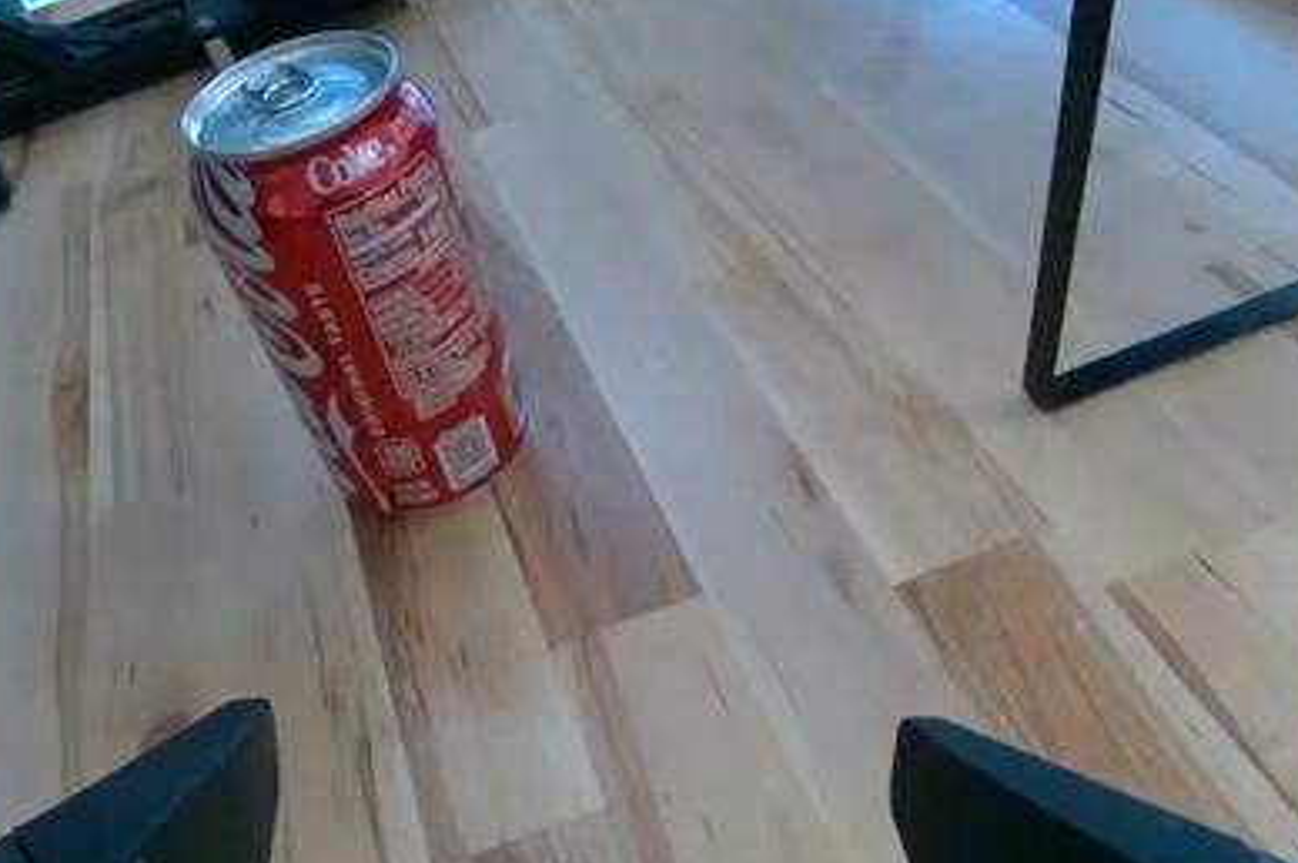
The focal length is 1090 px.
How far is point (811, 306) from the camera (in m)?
0.354
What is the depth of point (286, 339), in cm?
28.3
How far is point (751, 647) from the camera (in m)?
0.277
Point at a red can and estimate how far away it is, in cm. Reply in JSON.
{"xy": [329, 205], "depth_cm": 25.1}
